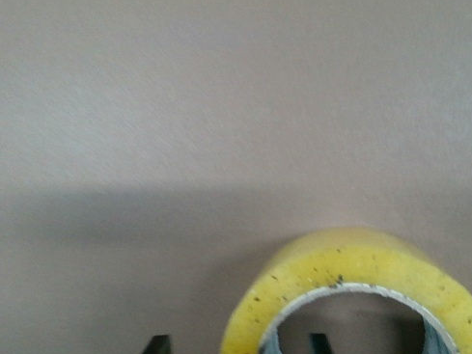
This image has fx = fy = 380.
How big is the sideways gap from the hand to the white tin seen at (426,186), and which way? This photo doesn't show any white tin.
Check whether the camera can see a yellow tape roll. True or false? True.
